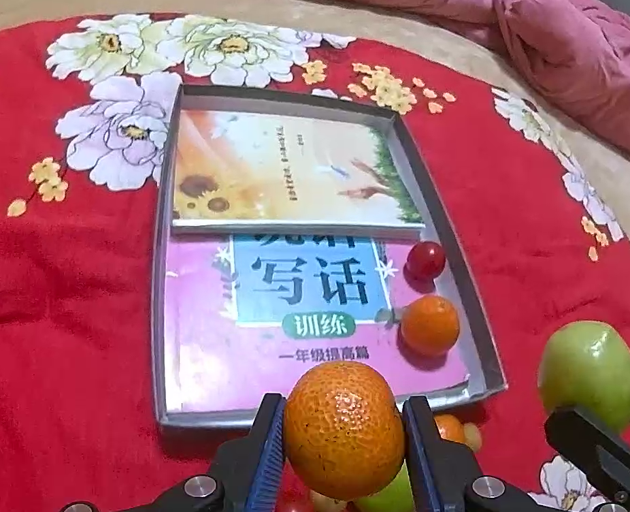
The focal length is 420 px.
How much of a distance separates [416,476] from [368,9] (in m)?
0.762

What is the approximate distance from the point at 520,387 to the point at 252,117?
334 millimetres

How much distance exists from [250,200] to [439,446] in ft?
0.848

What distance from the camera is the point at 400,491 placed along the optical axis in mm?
208

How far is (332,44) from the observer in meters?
0.498

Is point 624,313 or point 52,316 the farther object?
point 624,313

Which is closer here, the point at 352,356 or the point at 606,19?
the point at 352,356

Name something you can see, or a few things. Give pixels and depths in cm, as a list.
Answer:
- small tangerine [430,325]: 26.8 cm
- sunflower-cover book [284,170]: 34.9 cm
- pink workbook [290,323]: 27.6 cm
- large tangerine [345,430]: 9.4 cm
- shallow grey tray [484,340]: 28.2 cm
- red cherry tomato [426,260]: 31.4 cm

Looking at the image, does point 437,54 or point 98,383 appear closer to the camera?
point 98,383

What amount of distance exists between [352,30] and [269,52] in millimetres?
198

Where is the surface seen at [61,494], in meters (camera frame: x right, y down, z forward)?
(-0.145, 0.126, 0.174)

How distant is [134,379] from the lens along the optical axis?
230 millimetres

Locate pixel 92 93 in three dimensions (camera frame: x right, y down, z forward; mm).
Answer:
(-217, -161, 346)

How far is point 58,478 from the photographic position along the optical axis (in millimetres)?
178

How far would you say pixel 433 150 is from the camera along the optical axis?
429 millimetres

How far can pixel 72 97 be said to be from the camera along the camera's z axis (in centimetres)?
33.7

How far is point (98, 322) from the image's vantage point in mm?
245

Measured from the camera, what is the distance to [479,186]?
16.36 inches
